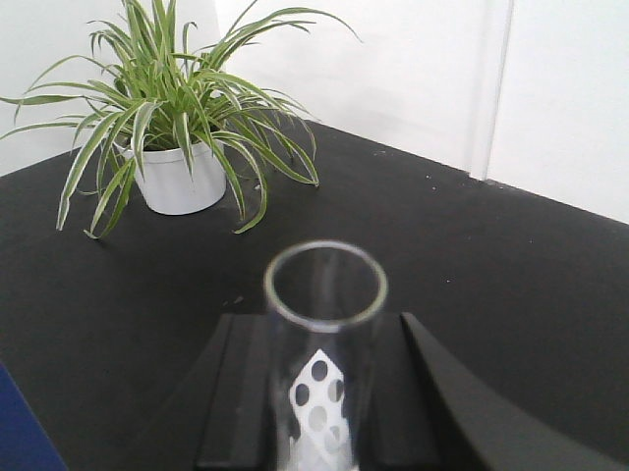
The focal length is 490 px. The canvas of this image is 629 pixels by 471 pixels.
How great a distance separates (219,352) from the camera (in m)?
0.10

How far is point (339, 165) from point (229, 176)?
0.33 m

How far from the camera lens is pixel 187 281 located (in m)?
0.68

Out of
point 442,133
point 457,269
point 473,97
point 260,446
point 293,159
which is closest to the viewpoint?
point 260,446

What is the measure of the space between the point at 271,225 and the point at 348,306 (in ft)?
2.23

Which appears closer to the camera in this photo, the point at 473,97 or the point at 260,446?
the point at 260,446

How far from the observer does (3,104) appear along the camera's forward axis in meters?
0.92

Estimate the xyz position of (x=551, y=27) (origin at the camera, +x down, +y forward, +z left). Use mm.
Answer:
(-266, 680, -328)

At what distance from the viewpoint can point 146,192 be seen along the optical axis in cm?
79.9

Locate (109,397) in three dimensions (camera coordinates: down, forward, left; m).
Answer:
(0.193, 0.526, 0.221)

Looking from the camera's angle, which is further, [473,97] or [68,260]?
[473,97]

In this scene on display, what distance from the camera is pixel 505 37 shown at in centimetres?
72.9

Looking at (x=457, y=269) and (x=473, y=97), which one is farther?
(x=473, y=97)

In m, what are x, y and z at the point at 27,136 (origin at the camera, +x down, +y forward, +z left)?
(-0.164, 0.976, 0.574)

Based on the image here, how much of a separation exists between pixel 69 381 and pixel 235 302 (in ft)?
0.67

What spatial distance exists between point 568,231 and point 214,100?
0.56 meters

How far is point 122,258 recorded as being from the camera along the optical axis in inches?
28.60

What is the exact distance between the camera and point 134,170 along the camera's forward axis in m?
0.72

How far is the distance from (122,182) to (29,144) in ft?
1.31

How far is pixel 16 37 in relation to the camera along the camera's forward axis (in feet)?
2.95

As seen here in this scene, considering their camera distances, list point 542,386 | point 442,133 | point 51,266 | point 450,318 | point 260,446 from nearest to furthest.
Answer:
1. point 260,446
2. point 542,386
3. point 450,318
4. point 51,266
5. point 442,133

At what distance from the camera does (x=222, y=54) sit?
2.438 ft

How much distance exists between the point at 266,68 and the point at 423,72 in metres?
0.43
